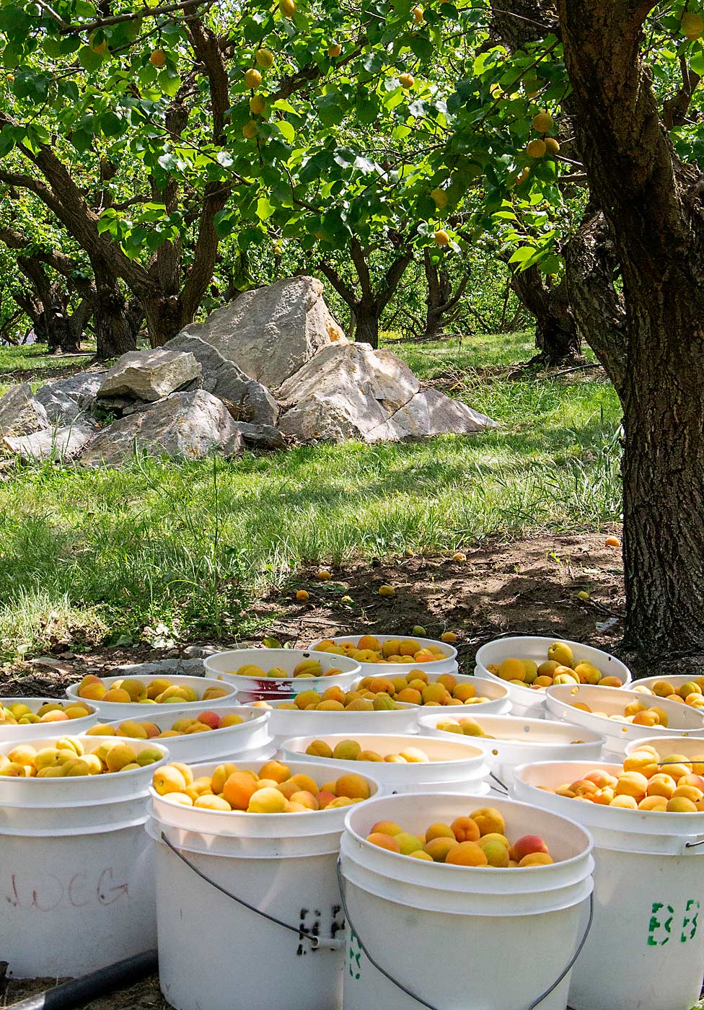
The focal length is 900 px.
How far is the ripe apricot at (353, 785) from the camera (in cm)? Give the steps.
Opposite edges: (335, 786), (370, 786)
Physical span ≈ 8.0 cm
Apparent span = 370 - 335 = 35 px
Depth = focal length * physical span / apparent span = 900 * 8.0 / 35 = 205.7 cm
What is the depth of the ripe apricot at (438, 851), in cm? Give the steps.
Opposite edges: (425, 846), (457, 846)
Physical span ≈ 6.4 cm
Apparent span = 457 - 425 = 32 px
Depth = focal length * physical span / apparent span = 900 * 6.4 / 32 = 180.0 cm
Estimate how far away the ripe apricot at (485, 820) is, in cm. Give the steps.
Opposite edges: (470, 818), (503, 818)
Physical span ≈ 7.0 cm
Apparent span = 503 - 470 = 33 px
Depth = focal length * physical span / apparent span = 900 * 7.0 / 33 = 190.9 cm
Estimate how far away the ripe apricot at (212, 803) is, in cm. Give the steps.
Opposite edges: (193, 802), (231, 807)
Physical span ≈ 8.3 cm
Apparent span = sqrt((231 - 193)^2 + (807 - 802)^2) = 38 px
Depth = focal length * physical span / apparent span = 900 * 8.3 / 38 = 196.6 cm
